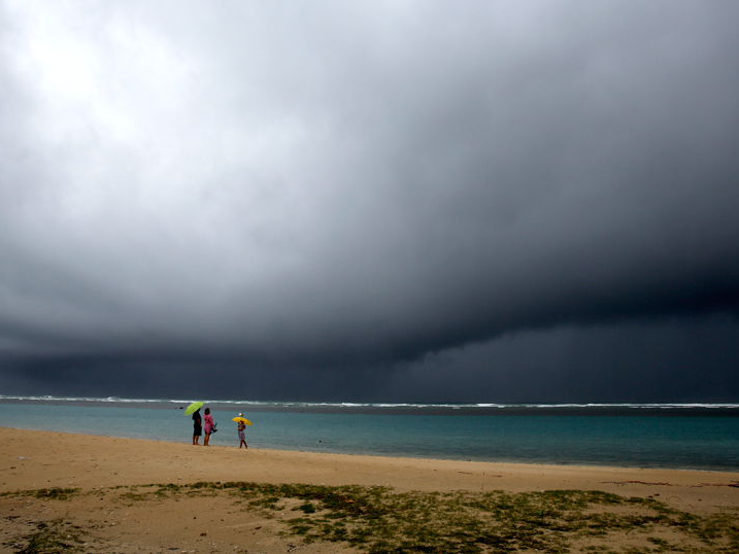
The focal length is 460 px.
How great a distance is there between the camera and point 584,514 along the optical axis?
11.3 metres

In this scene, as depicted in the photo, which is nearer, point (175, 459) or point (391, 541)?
point (391, 541)

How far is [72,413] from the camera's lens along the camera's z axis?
78.6 meters

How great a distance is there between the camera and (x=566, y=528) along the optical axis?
9.97m

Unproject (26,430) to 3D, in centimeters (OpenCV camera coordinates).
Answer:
(-2385, 1079, 3180)

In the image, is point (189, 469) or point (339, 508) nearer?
point (339, 508)

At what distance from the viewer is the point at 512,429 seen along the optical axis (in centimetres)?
5733

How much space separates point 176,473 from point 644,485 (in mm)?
16745

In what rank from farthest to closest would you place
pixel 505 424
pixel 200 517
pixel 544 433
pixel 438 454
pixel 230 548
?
pixel 505 424 > pixel 544 433 > pixel 438 454 > pixel 200 517 > pixel 230 548

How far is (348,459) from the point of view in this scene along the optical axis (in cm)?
2456

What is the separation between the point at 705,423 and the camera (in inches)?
2740

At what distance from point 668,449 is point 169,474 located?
35.9 metres

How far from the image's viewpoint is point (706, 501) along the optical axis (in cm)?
1313

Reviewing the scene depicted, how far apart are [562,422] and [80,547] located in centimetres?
7724

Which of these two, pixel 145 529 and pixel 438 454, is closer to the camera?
pixel 145 529

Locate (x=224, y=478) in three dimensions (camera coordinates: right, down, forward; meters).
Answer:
(-5.03, 7.02, 15.88)

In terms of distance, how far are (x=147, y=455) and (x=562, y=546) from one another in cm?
1878

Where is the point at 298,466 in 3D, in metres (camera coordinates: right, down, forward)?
(-3.08, 8.29, 19.88)

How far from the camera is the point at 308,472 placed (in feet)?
60.1

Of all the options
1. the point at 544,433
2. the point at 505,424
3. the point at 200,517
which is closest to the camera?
the point at 200,517

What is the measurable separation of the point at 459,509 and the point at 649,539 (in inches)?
166

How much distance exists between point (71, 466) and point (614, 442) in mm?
41726

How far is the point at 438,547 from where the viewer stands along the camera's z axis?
8.62 meters
